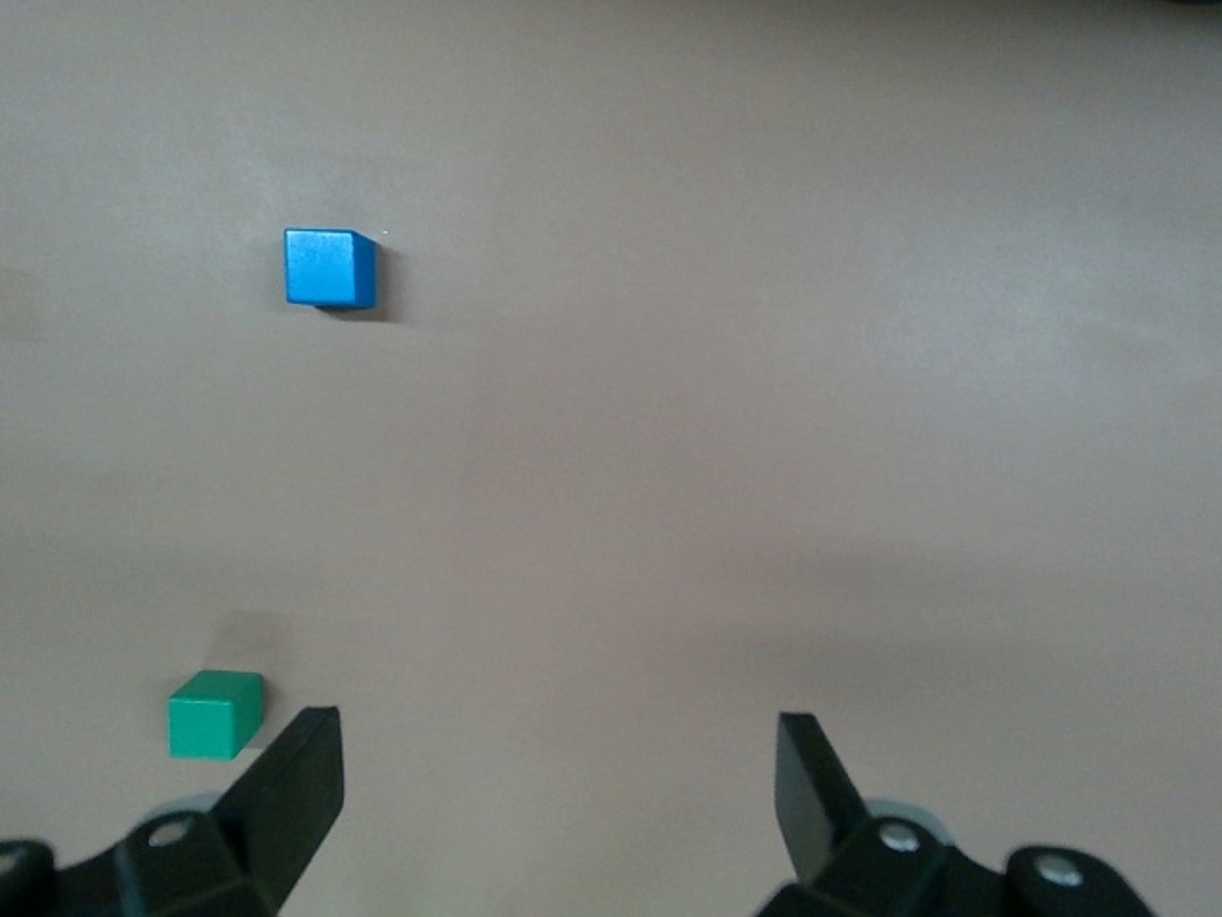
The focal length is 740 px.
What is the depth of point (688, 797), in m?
0.632
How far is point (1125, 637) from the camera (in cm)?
62.5
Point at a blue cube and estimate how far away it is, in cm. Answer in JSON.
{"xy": [329, 268], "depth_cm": 50.6}
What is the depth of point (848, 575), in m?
0.607
